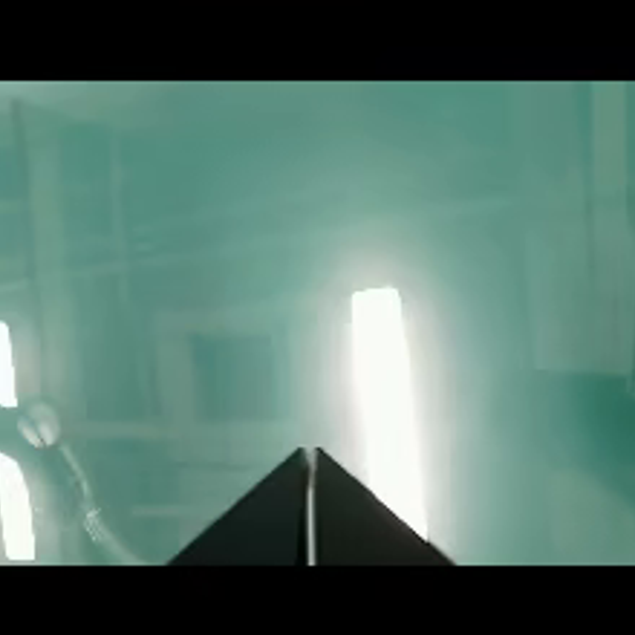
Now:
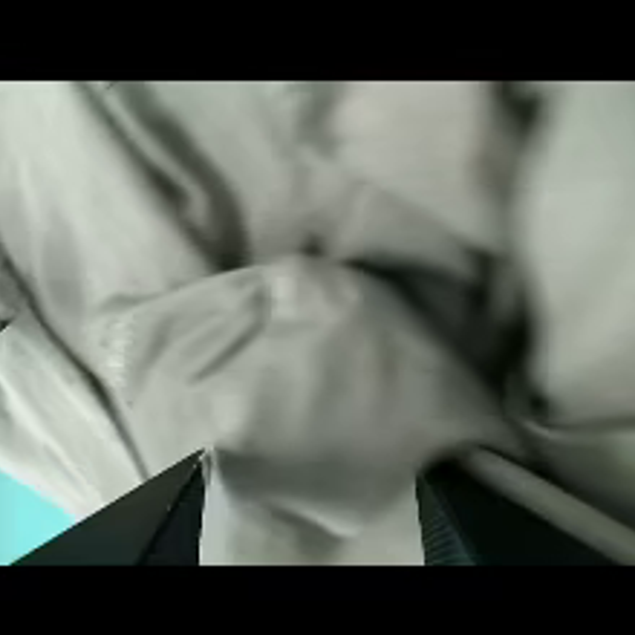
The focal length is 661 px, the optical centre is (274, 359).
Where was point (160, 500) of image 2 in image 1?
on the gripper
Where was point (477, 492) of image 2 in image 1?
on the gripper
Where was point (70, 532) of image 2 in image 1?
on the gripper
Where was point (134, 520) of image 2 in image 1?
on the gripper
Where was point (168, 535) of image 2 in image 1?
on the gripper
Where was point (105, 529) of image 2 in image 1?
on the gripper
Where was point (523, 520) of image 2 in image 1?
on the gripper
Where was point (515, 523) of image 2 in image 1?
on the gripper
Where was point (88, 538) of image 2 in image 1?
on the gripper
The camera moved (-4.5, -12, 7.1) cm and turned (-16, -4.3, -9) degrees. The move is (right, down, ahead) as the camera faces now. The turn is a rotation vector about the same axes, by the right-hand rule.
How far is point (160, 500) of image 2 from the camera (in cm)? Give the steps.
In image 1: it moves with the camera, so can't triangulate
Depth by eye: about 15.8 cm
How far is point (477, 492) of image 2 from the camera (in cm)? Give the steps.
In image 1: it moves with the camera, so can't triangulate
Depth by eye: about 16.1 cm
